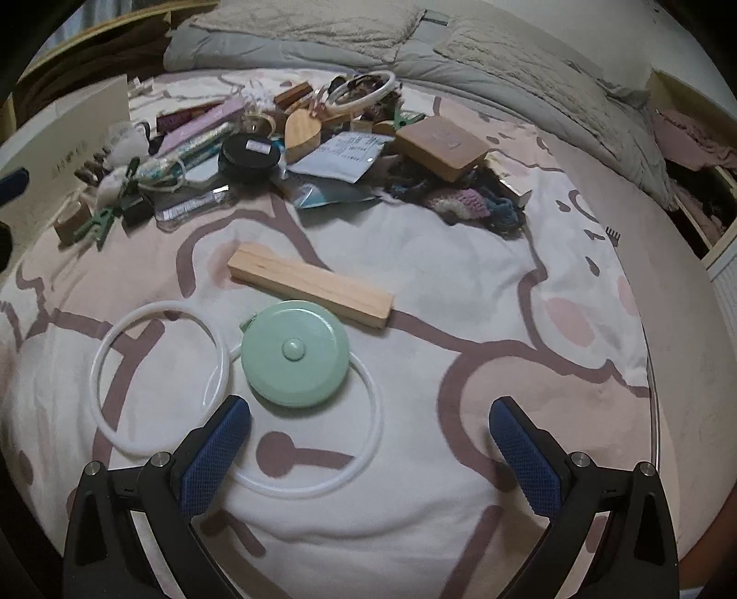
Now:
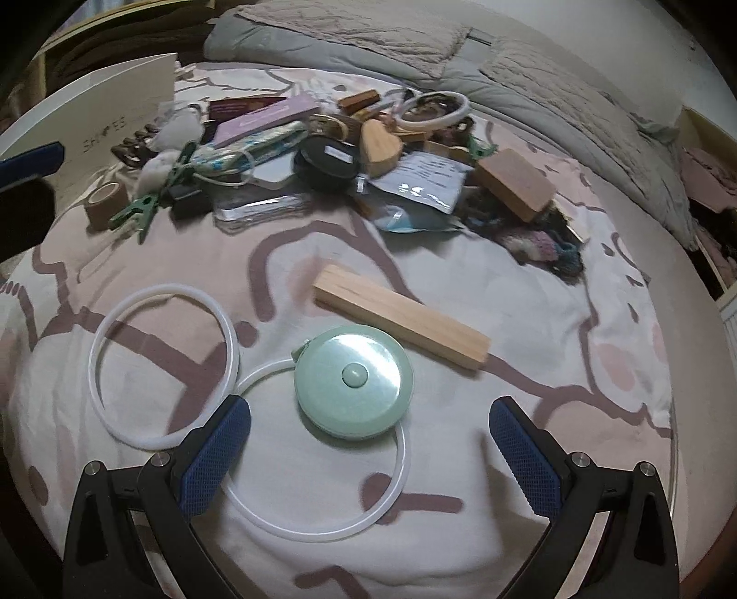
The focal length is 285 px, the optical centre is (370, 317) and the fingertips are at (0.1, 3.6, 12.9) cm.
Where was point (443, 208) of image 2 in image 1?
[351, 178]
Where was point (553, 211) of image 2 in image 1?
[482, 168]
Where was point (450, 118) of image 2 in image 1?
[374, 95]
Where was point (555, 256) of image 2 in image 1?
[486, 212]
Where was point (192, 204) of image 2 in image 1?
[139, 211]
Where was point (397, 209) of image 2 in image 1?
[310, 187]
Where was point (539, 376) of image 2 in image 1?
[461, 331]
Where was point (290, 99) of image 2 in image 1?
[225, 103]
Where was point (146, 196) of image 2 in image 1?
[103, 210]
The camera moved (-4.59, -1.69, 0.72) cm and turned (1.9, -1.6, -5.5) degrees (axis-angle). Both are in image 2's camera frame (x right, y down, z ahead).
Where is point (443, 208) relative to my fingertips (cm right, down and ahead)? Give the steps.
Match in image 1: (351, 178)
Lens distortion: too large to triangulate
Depth by eye ≈ 16.9 cm
Right of the camera ≈ 4.7 cm
Down from the camera ≈ -7.0 cm
From the fingertips = (right, down, depth) − fingertips = (4.7, -7.0, 16.9) − (0.1, 3.6, 12.9) = (4.6, -10.6, 4.0) cm
Would the fingertips close on that exact spot? no
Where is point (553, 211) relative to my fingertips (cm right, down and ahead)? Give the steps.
Match in image 1: (482, 168)
Lens distortion: too large to triangulate
Depth by eye ≈ 19.1 cm
Right of the camera ≈ 15.3 cm
Down from the camera ≈ -8.9 cm
From the fingertips = (right, down, depth) − fingertips = (15.3, -8.9, 19.1) − (0.1, 3.6, 12.9) = (15.2, -12.5, 6.2) cm
Would the fingertips close on that exact spot? no
